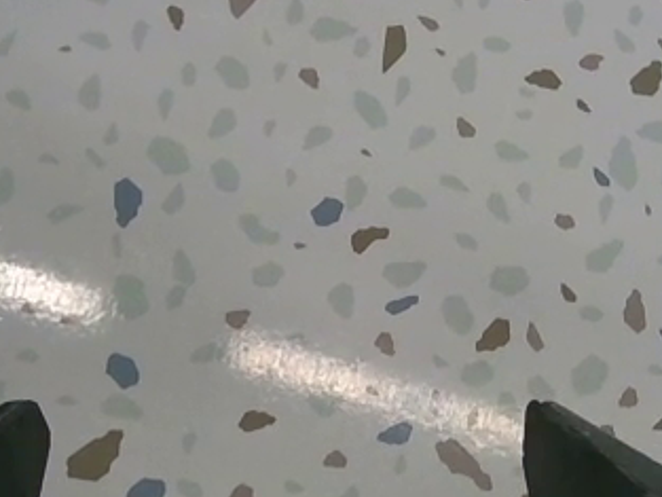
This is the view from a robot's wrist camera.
Along the optical axis, the spot at pixel (299, 22) lies beyond the spot at pixel (229, 453) by 5.4cm.
The spot at pixel (111, 212) appears at a camera distance of 35.7cm.
The camera is separated from the spot at pixel (345, 341) by 36.4cm.
For the spot at pixel (182, 366) versus the spot at pixel (504, 91), the deeper object is the spot at pixel (504, 91).
The spot at pixel (356, 149) has a depth from the camera of 38.7cm.
The actual distance between the spot at pixel (182, 366) and the spot at pixel (504, 91) is close to 20.5cm.
